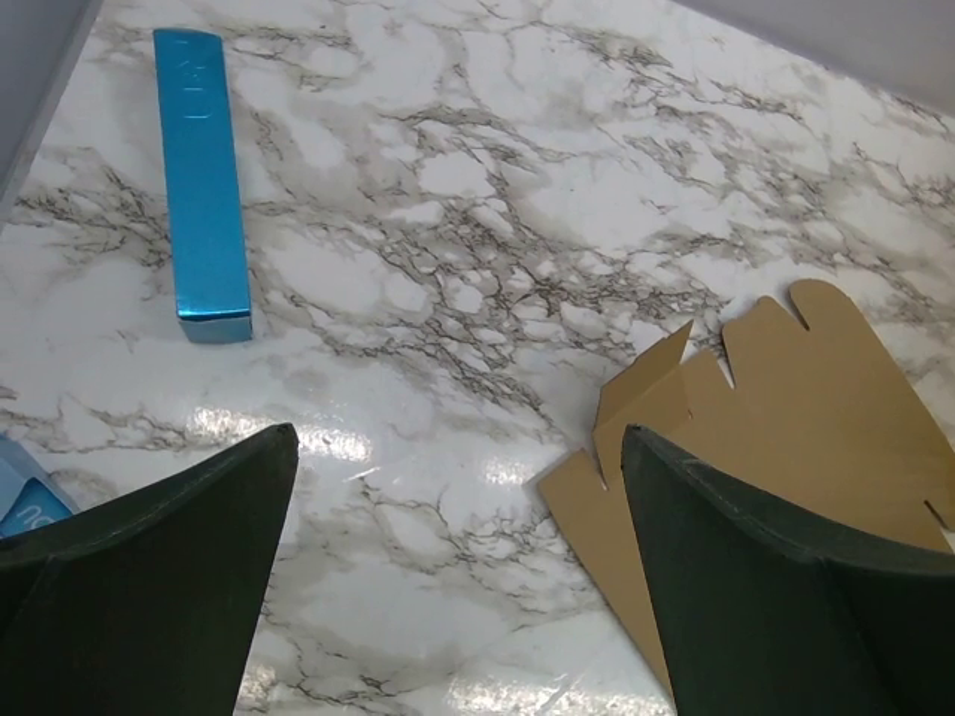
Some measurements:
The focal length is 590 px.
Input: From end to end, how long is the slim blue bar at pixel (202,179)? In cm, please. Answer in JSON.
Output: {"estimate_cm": 19.7}
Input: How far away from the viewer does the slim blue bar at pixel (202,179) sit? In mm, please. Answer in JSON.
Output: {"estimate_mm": 344}
